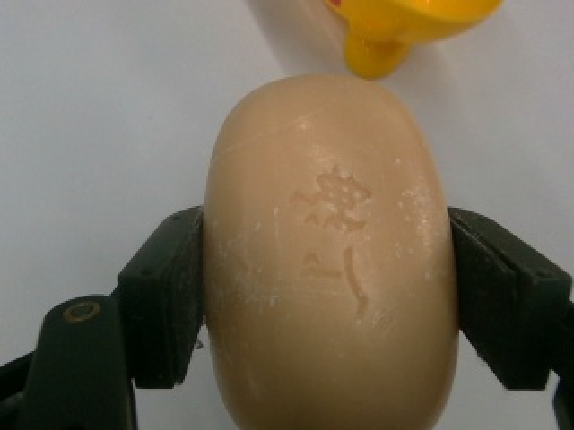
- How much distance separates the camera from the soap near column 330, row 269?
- about 72 millimeters
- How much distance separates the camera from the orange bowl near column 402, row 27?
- about 137 millimeters
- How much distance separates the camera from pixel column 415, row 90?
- about 192 millimeters
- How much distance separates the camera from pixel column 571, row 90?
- about 195 millimeters
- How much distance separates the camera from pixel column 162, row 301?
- about 66 millimeters
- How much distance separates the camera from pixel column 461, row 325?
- about 84 millimeters
